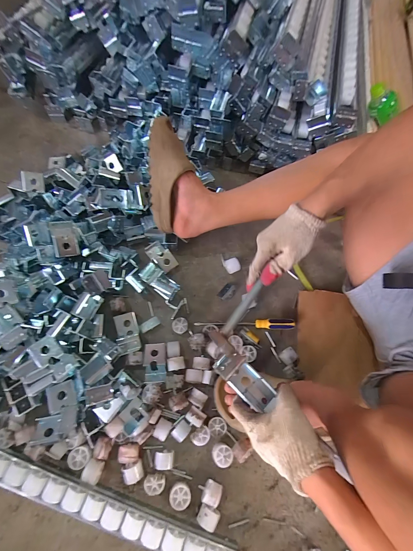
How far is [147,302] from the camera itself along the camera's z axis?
0.588m

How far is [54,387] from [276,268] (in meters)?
0.464

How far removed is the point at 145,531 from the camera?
40.7 centimetres

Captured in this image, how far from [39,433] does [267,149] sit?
82.2cm

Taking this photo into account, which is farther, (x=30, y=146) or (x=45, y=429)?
(x=30, y=146)

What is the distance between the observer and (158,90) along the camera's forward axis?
73.3 cm

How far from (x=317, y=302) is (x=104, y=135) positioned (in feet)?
2.570

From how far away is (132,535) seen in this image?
0.406m

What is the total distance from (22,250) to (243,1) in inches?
29.51

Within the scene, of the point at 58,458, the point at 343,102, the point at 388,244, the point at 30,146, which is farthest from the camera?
the point at 30,146

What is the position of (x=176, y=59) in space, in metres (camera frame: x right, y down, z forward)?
(-0.082, -0.588, 0.683)

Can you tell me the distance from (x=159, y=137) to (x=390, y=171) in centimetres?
43.2

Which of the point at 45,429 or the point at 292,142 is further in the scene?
the point at 292,142

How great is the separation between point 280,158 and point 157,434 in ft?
2.360

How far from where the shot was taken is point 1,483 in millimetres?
421

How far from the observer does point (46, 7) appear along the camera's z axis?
673mm

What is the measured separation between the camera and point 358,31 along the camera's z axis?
2.181ft

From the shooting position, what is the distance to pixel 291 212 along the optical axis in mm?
390

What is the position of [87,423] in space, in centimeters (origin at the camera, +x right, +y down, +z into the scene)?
(-22.6, 28.1, 47.6)

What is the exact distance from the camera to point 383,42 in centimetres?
101.0

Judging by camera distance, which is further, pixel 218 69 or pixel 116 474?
pixel 218 69

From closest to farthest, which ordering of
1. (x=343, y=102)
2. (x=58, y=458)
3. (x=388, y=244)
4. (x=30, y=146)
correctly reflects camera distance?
(x=58, y=458), (x=388, y=244), (x=343, y=102), (x=30, y=146)

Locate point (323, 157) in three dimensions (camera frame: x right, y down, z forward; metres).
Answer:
(0.247, -0.249, 0.530)
